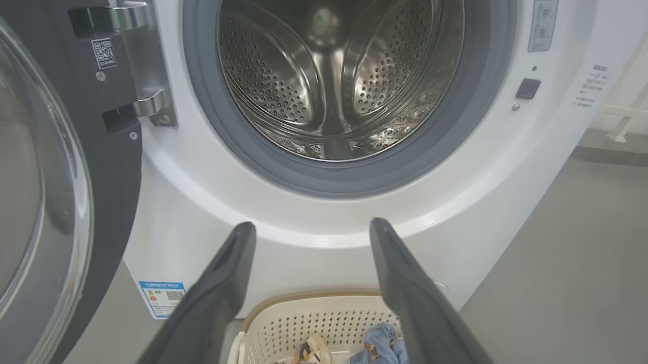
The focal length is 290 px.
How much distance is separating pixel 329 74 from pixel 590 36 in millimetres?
408

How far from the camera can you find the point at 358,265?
1.482ft

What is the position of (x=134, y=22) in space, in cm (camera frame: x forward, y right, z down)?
(21.5, -14.7, -12.4)

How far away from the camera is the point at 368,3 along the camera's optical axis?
52.3cm

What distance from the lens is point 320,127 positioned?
63.8 cm

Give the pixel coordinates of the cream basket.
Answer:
(321,324)

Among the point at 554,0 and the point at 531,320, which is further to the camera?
the point at 531,320

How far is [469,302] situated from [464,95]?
1.566ft

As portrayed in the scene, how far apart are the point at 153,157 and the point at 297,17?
0.371m

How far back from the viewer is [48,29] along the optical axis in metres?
0.159

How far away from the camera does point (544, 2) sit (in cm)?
26.2

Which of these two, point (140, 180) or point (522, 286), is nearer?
point (140, 180)

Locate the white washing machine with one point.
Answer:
(557, 165)

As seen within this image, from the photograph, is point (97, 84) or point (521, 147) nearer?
point (97, 84)

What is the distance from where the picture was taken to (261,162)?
0.339 metres

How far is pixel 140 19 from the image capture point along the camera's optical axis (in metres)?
0.219

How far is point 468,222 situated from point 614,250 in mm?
708

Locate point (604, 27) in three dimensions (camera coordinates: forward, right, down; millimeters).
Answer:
(271, 275, -151)

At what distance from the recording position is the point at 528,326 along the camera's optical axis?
58.2 centimetres
